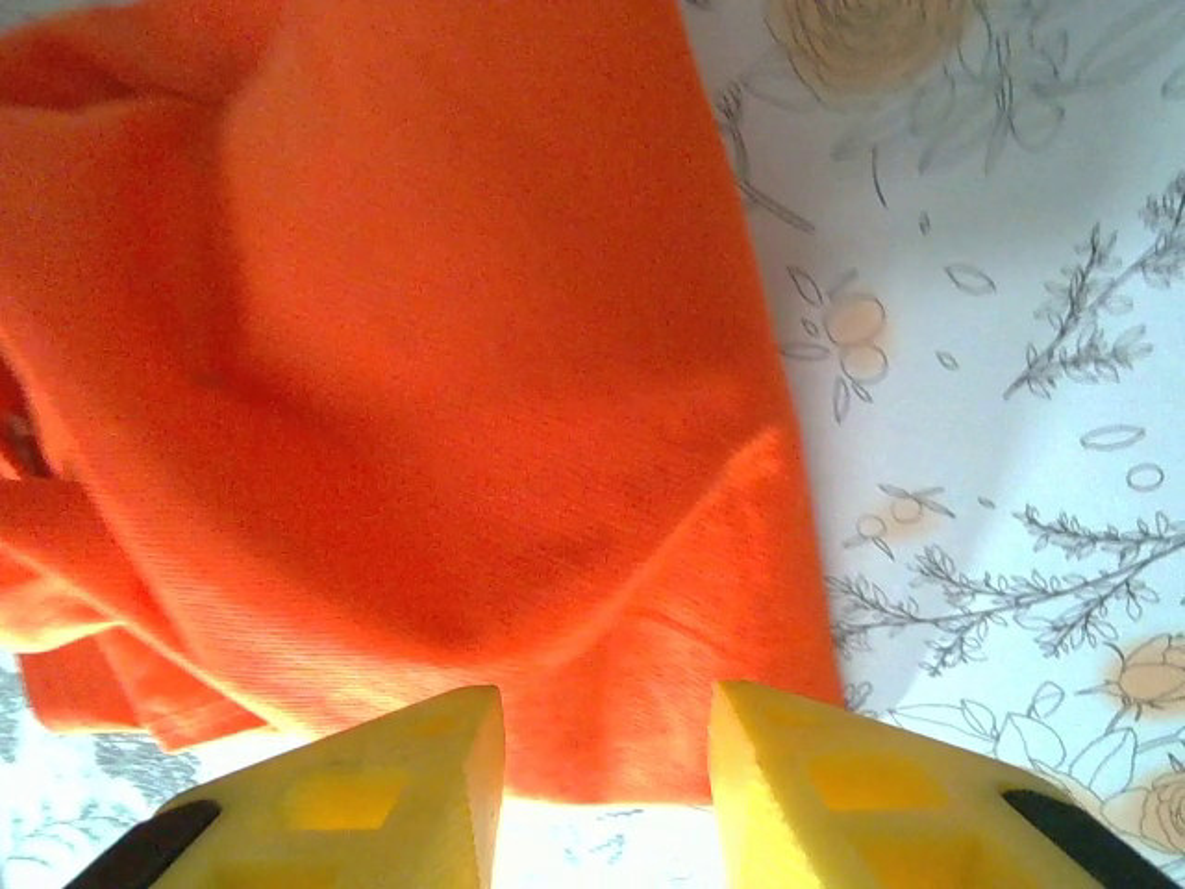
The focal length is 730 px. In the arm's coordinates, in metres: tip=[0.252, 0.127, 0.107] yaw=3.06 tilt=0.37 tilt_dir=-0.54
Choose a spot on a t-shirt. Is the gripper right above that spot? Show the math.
T-shirt: at (463, 371)
Going straight down, the gripper lands at: (696, 543)
Error right in the picture ≈ -0.044 m
Error up in the picture ≈ 0.035 m
Picture right, in the arm's axes = (cos(yaw), sin(yaw)) = (cos(3.06), sin(3.06)) = (-0.997, 0.082)
Picture up, in the arm's axes = (-sin(yaw), cos(yaw)) = (-0.082, -0.997)
Move = error right × picture right + error up × picture up = -0.044 × (-0.997, 0.082) + 0.035 × (-0.082, -0.997) = (0.041, -0.039) m
New position = tip + move = (0.252, 0.127) + (0.041, -0.039) = (0.293, 0.088) m
Length of the move = √(0.041² + (-0.039)²) = 0.057 m
Lined up (within 0.02 m)? 0.057 ≥ 0.02, so no
